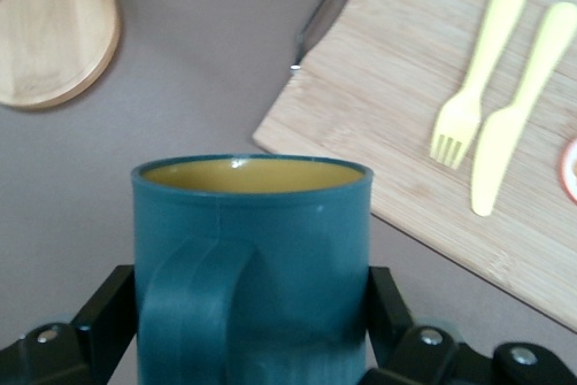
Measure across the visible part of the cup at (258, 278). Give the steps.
Actual size ≈ 6.7 cm
Edges: (136, 278), (367, 278)
Apparent size = 367 − 136 = 231 px
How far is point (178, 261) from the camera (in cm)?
10.1
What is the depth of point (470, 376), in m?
0.10
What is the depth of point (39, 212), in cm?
34.2
